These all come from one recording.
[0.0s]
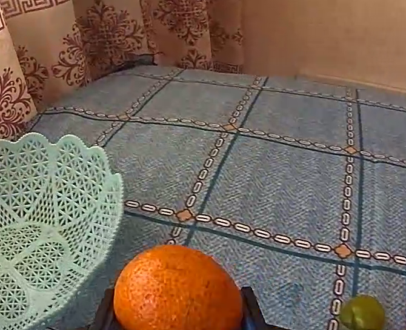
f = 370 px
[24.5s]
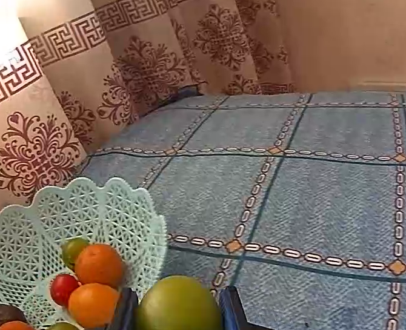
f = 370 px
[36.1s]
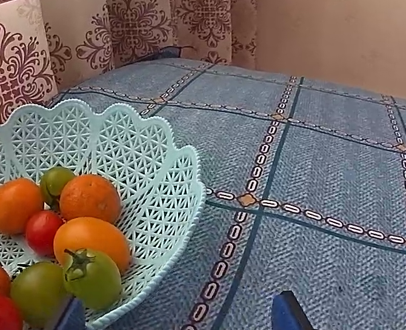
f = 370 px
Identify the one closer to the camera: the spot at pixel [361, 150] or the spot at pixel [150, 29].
It looks like the spot at pixel [361, 150] is nearer.
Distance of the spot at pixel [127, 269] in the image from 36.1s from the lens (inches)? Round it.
8 inches, roughly.
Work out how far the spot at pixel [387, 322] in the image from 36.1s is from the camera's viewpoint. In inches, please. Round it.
It's about 7 inches away.
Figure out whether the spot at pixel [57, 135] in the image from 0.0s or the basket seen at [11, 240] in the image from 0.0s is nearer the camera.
That would be the basket seen at [11, 240] in the image from 0.0s.
